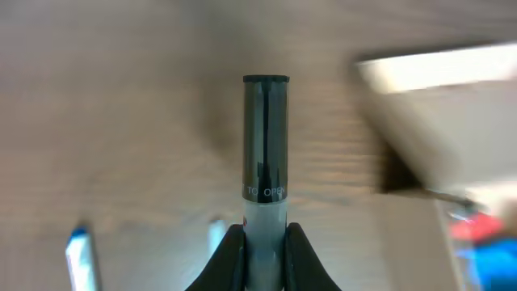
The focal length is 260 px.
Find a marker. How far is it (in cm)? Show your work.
Position in the image: (264, 175)
Opposite edges: (243, 182), (286, 183)
Size in the image = sqrt((286 - 243)^2 + (183 - 182)^2) = 43 px
Actual size ≈ 1.3 cm
Depth = focal length * actual size / size in the image = 260 * 1.3 / 43 = 7.9 cm
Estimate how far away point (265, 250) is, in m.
0.079
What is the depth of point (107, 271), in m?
0.251
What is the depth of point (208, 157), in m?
0.275
